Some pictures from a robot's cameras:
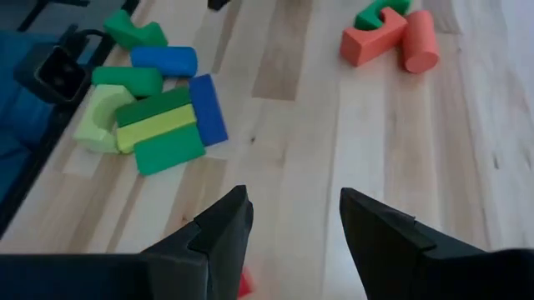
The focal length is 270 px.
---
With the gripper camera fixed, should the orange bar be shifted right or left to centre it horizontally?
left

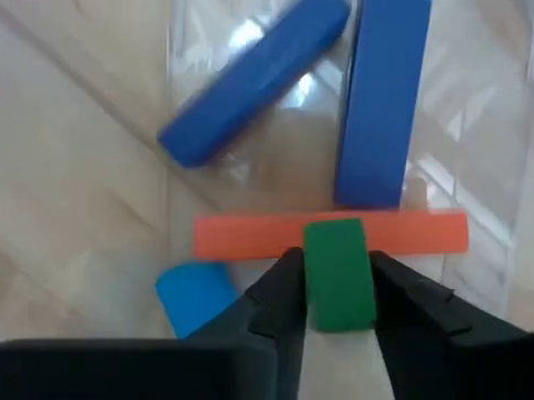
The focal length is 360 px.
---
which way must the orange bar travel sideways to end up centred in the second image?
left

